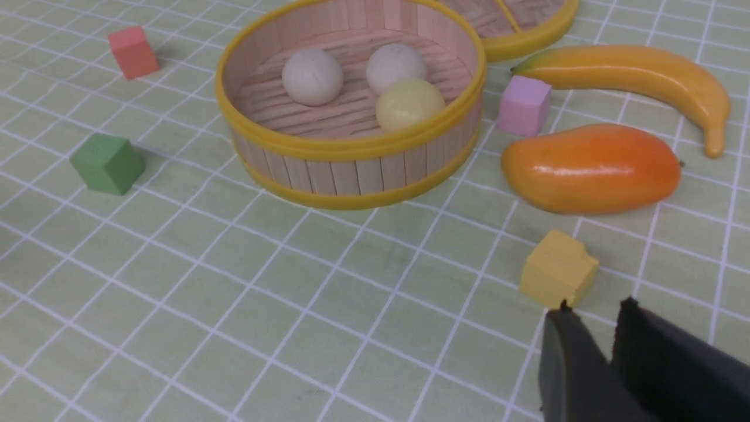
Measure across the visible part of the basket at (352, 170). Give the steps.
Physical size ≈ 20.7 cm
Opposite edges: (218, 104), (481, 104)
Size in the image = 481 - 218 = 263 px
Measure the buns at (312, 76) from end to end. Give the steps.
Physical size ≈ 5.3 cm
Opposite edges: (282, 80), (343, 73)
Size in the image = sqrt((343 - 282)^2 + (80 - 73)^2) = 61 px
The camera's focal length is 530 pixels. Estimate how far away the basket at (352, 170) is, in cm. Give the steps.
Distance from the camera = focal length * physical size / size in the image = 530 * 20.7 / 263 = 41.7 cm
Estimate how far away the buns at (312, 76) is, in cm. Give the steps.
Distance from the camera = focal length * physical size / size in the image = 530 * 5.3 / 61 = 46.0 cm
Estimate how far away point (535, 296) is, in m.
0.353
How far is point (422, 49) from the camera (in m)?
0.506
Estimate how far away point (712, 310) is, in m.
0.343
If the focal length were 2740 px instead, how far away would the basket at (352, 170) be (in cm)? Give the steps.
Distance from the camera = focal length * physical size / size in the image = 2740 * 20.7 / 263 = 215.7 cm
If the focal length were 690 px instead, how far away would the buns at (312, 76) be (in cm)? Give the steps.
Distance from the camera = focal length * physical size / size in the image = 690 * 5.3 / 61 = 60.0 cm
